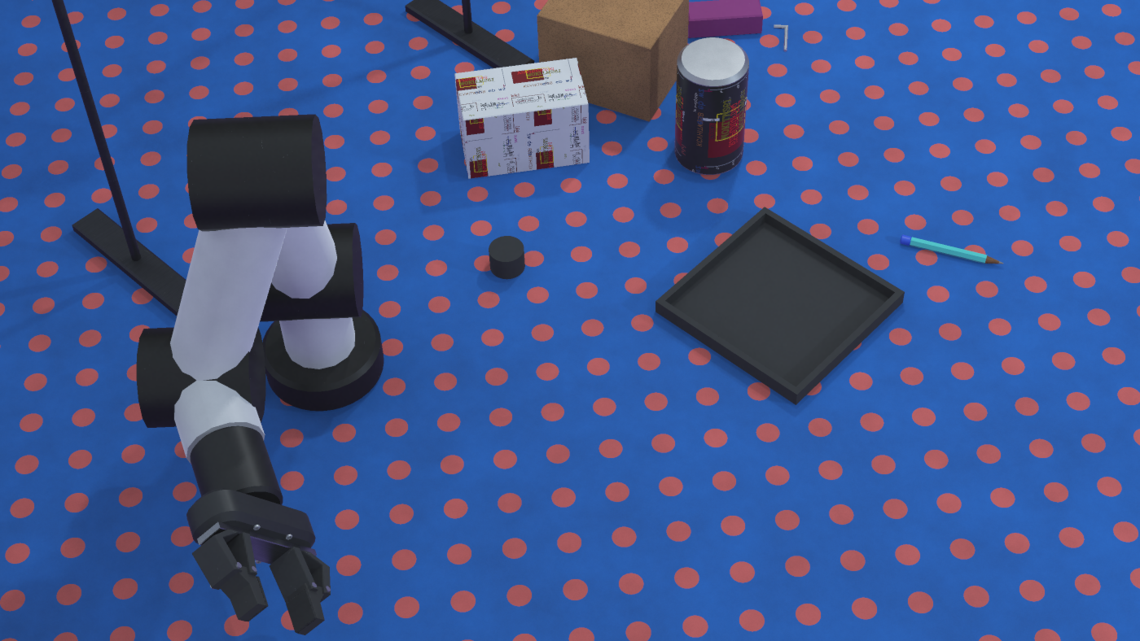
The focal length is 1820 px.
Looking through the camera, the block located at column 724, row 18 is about 1.9m away.
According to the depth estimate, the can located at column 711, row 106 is 1.7m from the camera.
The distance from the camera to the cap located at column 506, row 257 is 1.6m.
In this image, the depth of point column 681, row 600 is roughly 1.4m.
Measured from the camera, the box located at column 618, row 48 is 1.7m away.
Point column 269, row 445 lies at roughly 1.5m from the camera.
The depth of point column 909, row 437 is 1.5m.
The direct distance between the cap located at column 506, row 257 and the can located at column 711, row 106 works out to 0.2m.
